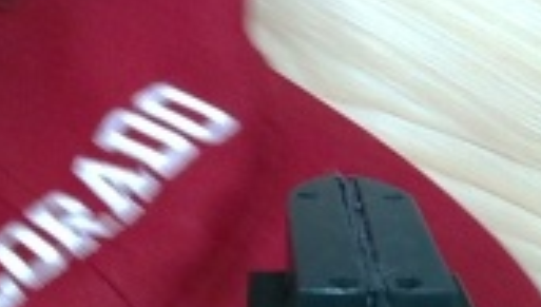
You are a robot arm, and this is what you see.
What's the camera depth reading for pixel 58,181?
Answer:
approx. 170 millimeters
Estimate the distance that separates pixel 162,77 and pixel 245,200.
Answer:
approx. 43 millimeters
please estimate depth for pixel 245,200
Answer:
approx. 169 millimeters
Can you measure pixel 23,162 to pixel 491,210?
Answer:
approx. 120 millimeters
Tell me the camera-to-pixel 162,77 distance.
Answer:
approx. 187 millimeters
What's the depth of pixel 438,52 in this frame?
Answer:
approx. 211 millimeters
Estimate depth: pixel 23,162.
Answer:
approx. 172 millimeters
